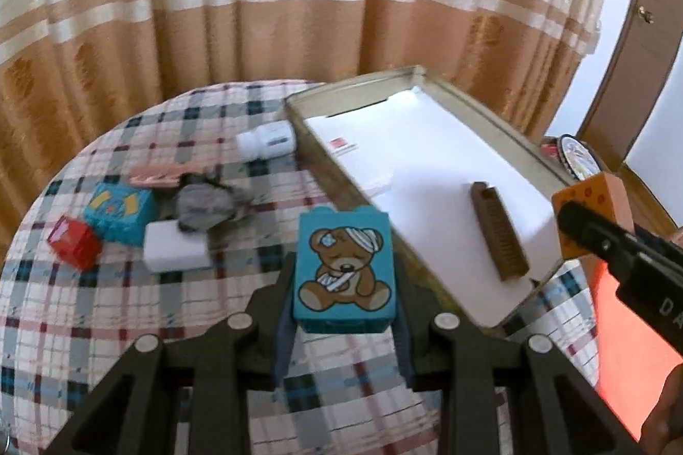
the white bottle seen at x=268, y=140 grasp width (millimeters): 34
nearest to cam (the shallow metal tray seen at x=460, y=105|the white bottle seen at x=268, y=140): white bottle
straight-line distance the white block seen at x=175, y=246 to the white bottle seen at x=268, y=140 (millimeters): 136
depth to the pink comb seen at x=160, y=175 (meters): 0.233
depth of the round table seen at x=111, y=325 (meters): 0.170
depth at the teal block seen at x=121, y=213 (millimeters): 210
